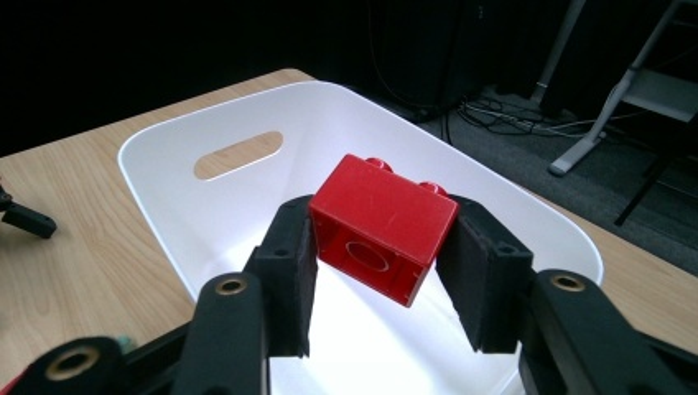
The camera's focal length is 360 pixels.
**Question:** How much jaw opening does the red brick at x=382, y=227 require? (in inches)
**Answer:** approximately 1.3 inches

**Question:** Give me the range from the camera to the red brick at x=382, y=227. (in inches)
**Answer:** approximately 3.4 inches

